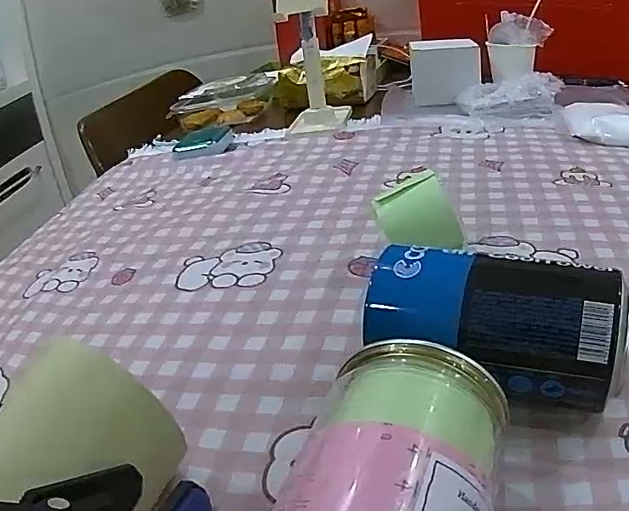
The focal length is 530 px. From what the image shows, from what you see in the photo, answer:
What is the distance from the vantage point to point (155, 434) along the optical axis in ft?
0.619

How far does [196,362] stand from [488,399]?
0.185 m

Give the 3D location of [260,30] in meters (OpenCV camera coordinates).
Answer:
(-0.143, -0.519, 1.135)

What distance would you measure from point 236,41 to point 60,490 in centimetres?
118.0

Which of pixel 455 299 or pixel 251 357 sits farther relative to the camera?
pixel 251 357

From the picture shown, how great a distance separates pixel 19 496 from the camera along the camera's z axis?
0.146 metres

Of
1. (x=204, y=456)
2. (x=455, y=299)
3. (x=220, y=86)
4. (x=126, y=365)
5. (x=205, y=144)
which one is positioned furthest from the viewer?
(x=220, y=86)

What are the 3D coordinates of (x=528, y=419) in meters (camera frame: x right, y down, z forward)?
(0.096, 0.073, 0.215)

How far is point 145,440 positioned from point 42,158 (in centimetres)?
145.8

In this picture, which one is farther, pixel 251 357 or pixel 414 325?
pixel 251 357

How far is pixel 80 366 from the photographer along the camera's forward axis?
0.182 m

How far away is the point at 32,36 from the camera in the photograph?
126.5cm

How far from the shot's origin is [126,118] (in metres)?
0.831

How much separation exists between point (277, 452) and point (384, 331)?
76mm

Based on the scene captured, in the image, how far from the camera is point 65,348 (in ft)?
0.614

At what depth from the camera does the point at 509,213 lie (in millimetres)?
392

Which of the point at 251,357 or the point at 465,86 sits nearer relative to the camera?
the point at 251,357

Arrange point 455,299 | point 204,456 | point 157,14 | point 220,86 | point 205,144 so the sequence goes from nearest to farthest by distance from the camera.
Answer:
point 455,299, point 204,456, point 205,144, point 220,86, point 157,14

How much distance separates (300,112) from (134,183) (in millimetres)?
271

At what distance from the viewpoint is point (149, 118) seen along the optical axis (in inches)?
34.66

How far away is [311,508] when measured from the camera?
0.128 meters

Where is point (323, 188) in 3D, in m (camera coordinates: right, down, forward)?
(0.007, -0.062, 0.490)

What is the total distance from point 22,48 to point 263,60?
29.74 inches
